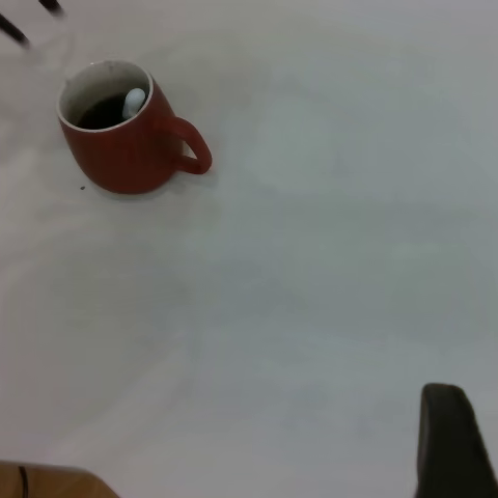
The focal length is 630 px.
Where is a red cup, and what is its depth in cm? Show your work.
Pixel: (133, 156)
Edge pixels: (83, 169), (167, 102)
Apparent size = √((167 − 83)² + (169 − 102)²) = 107 px
Real size ≈ 9.8 cm
Depth = focal length × real size / apparent size = 630 × 9.8 / 107 = 57.7 cm
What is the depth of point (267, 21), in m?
0.687
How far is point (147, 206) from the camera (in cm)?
57.6
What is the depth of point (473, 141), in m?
0.591
